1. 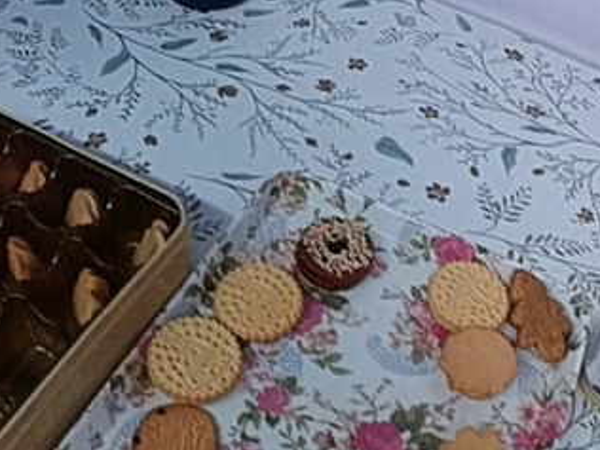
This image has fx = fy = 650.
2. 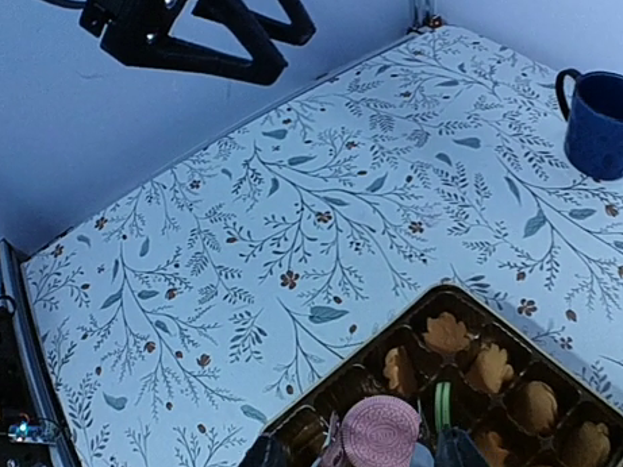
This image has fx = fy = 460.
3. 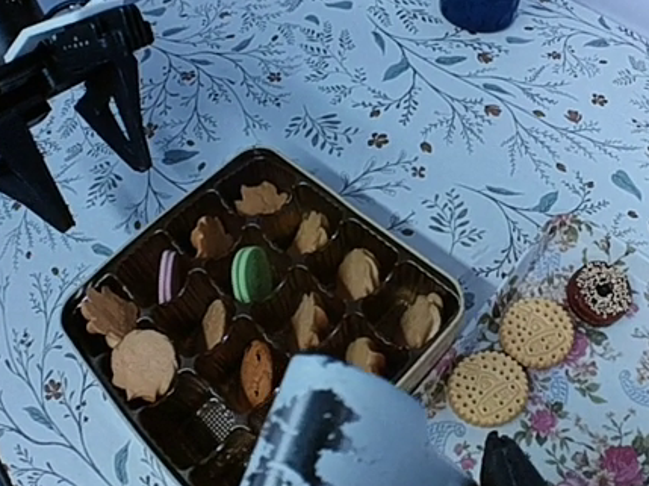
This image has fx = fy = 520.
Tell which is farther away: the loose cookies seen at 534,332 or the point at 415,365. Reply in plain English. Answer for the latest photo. Of the loose cookies seen at 534,332 and the point at 415,365, the one farther from the camera is the loose cookies seen at 534,332.
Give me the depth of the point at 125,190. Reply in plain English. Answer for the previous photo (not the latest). In camera coordinates, the point at 125,190 has a depth of 60.2 cm.
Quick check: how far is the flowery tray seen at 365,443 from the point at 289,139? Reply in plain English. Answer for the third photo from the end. The flowery tray seen at 365,443 and the point at 289,139 sit about 21.9 cm from each other.
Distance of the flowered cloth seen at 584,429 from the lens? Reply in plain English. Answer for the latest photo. The distance from the camera to the flowered cloth seen at 584,429 comes out to 26.9 cm.
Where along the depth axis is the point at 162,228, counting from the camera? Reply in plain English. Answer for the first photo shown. The point at 162,228 lies at roughly 34.1 cm from the camera.
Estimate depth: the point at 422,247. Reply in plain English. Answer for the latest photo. The point at 422,247 appears at a camera distance of 35.3 cm.
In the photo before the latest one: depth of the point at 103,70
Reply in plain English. The point at 103,70 has a depth from the camera of 48.6 cm.
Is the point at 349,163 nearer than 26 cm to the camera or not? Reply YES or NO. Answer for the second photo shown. NO.
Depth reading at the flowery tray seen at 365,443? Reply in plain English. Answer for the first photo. The flowery tray seen at 365,443 appears at a camera distance of 30.5 cm.
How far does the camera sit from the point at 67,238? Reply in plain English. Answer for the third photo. Looking through the camera, the point at 67,238 is about 38.9 cm away.
